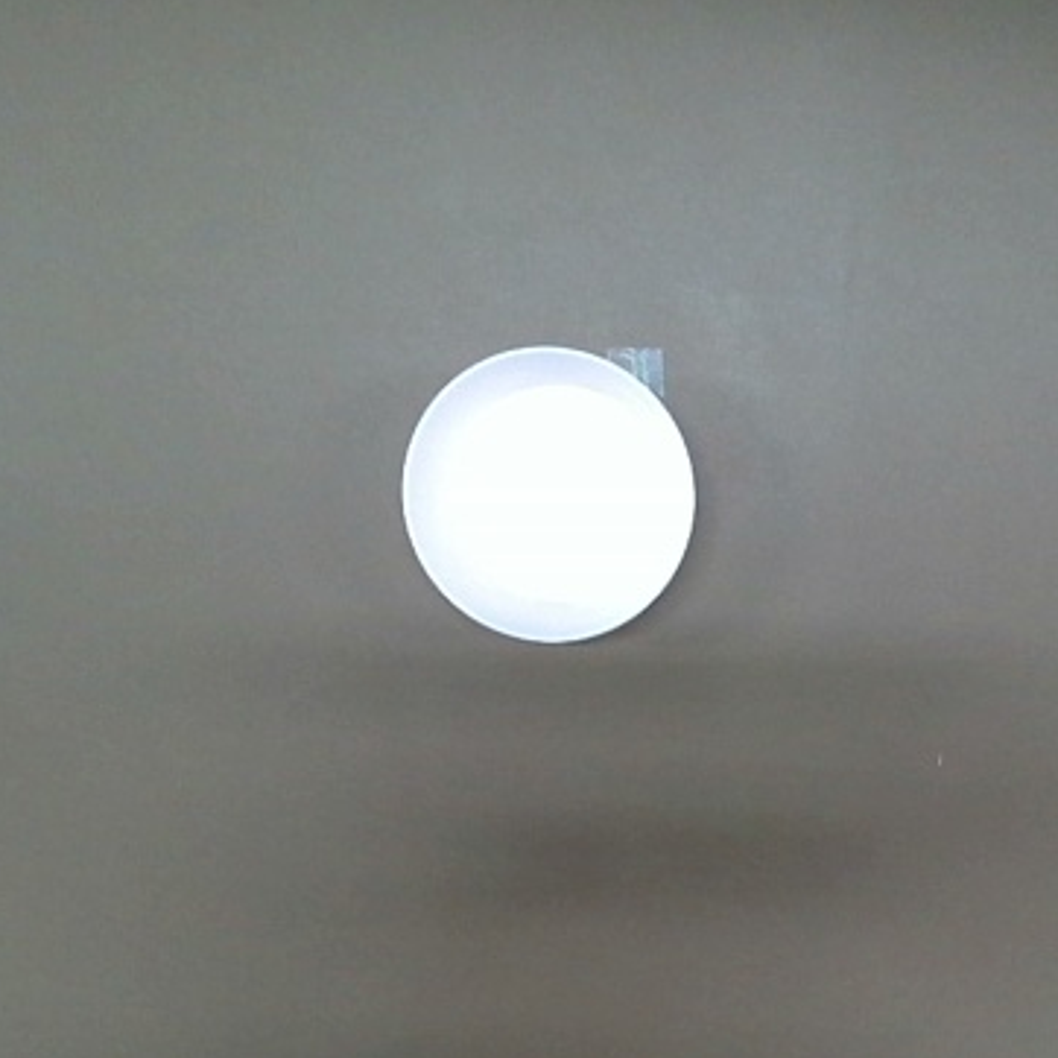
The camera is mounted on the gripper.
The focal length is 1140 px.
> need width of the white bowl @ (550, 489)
12.0 cm.
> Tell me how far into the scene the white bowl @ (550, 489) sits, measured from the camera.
49.9 cm.
